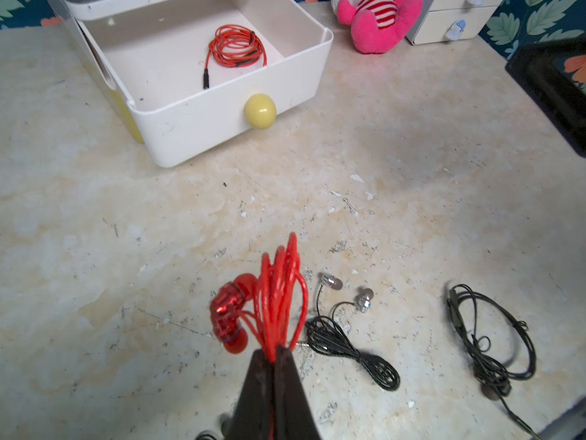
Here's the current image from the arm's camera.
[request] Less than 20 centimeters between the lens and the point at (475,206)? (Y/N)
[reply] N.
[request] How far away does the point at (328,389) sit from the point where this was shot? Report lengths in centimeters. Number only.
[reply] 22.9
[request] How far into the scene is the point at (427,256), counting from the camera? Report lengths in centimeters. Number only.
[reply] 31.0
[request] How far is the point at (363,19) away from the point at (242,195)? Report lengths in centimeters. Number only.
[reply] 37.1
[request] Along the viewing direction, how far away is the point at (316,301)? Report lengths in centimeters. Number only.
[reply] 26.2
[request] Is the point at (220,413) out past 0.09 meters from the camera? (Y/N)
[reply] Y.
